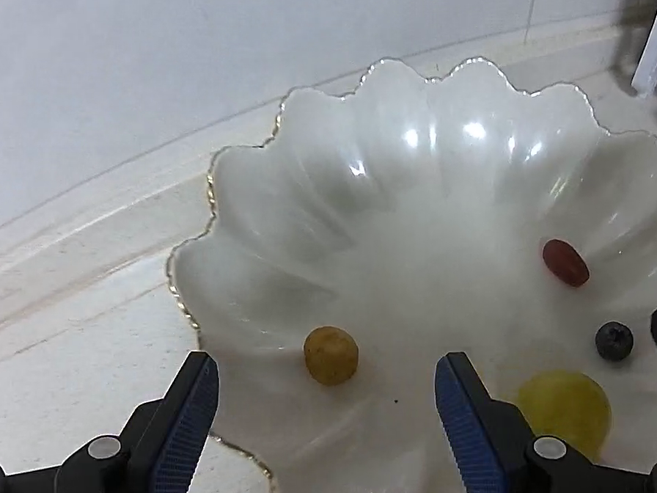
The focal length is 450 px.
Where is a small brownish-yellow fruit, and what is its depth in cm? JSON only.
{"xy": [329, 354], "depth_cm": 20.5}
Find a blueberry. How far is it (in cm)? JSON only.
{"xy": [615, 340], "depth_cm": 20.4}
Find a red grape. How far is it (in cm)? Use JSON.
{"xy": [565, 263], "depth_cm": 23.5}
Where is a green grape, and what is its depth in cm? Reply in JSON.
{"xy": [569, 408], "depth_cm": 16.0}
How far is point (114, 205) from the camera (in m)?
0.254
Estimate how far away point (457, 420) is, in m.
0.091
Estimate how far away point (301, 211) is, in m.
0.259
